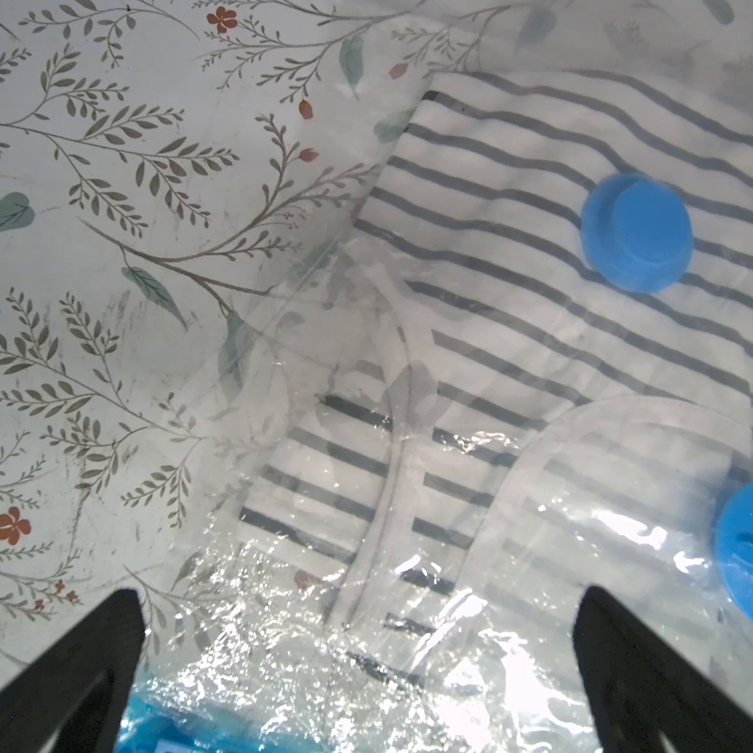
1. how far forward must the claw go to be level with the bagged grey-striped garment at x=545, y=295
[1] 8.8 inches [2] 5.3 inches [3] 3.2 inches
[2]
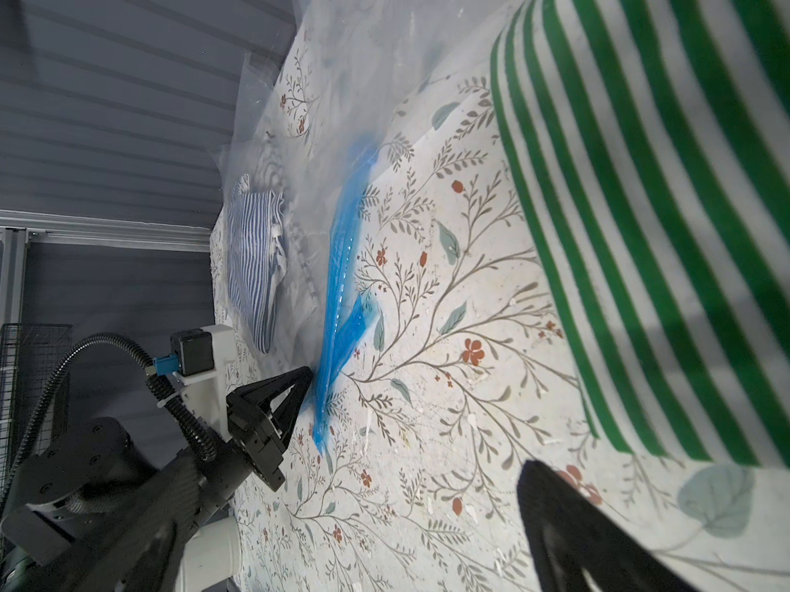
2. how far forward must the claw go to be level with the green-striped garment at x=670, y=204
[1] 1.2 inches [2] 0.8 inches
[1]
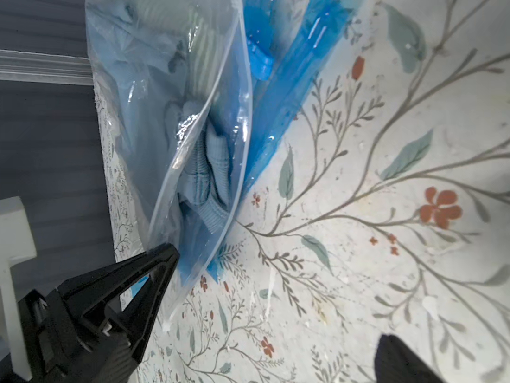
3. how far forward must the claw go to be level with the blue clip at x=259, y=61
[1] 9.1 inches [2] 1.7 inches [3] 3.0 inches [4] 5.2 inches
[4]
